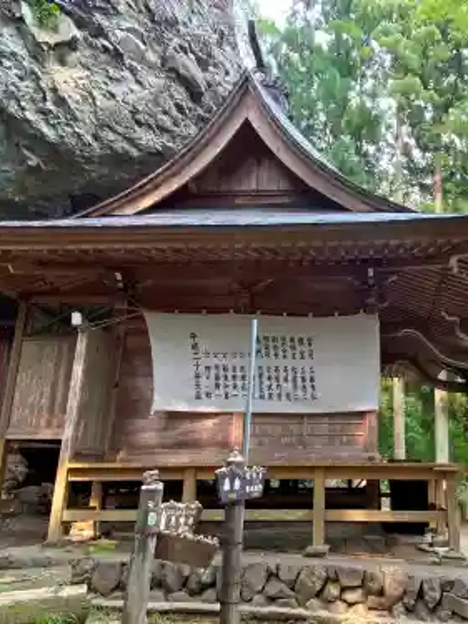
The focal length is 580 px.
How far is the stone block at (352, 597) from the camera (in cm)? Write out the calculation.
Opposite edges: (340, 598), (366, 595)
Actual size: about 26.2 cm
Size in the image = sqrt((366 - 340)^2 + (598 - 595)^2) = 26 px
Distance = focal length * actual size / size in the image = 580 * 26.2 / 26 = 584.5 cm
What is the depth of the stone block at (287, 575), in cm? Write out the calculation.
Opposite edges: (276, 569), (301, 569)
Actual size: about 25.8 cm
Size in the image = 301 - 276 = 25 px
Distance = focal length * actual size / size in the image = 580 * 25.8 / 25 = 598.6 cm
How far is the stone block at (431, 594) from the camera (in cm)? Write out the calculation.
Opposite edges: (430, 577), (433, 608)
Actual size: about 30.9 cm
Size in the image = sqrt((433 - 430)^2 + (608 - 577)^2) = 31 px
Distance = focal length * actual size / size in the image = 580 * 30.9 / 31 = 578.1 cm
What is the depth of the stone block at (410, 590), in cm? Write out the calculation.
Opposite edges: (416, 575), (407, 610)
Actual size: about 35.3 cm
Size in the image = sqrt((416 - 407)^2 + (610 - 575)^2) = 36 px
Distance = focal length * actual size / size in the image = 580 * 35.3 / 36 = 568.7 cm
